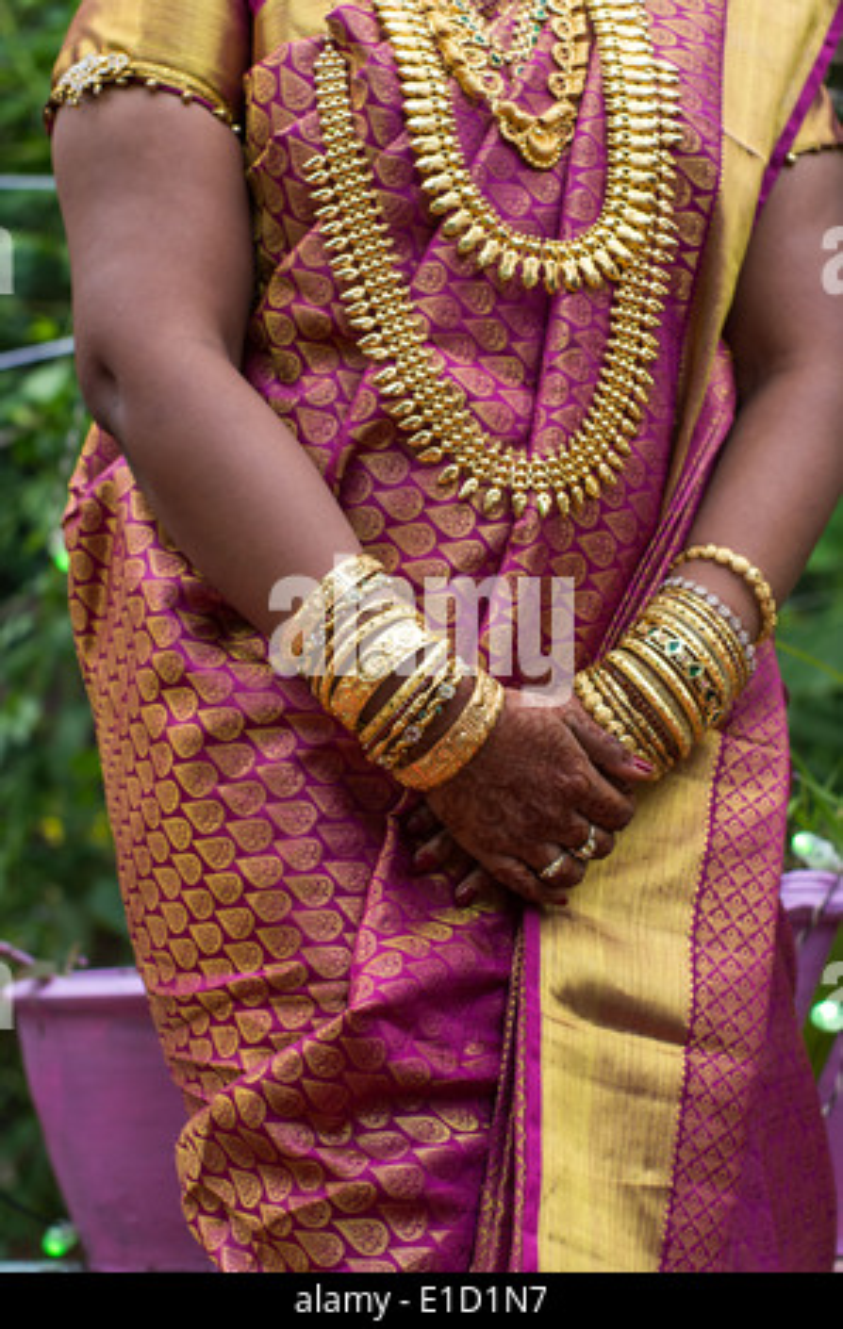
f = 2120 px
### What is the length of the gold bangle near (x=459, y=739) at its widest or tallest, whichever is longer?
6.5 centimetres

